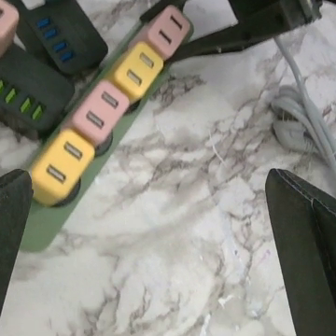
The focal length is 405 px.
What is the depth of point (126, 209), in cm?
34.2
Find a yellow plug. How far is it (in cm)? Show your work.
Location: (63, 165)
Edges: (35, 200), (82, 137)
Size in the image = sqrt((82 - 35)^2 + (200 - 137)^2) = 79 px
True size ≈ 4.9 cm
Depth = focal length * true size / size in the image = 405 * 4.9 / 79 = 25.1 cm
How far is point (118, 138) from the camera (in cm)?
34.0
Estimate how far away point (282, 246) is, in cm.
13.2
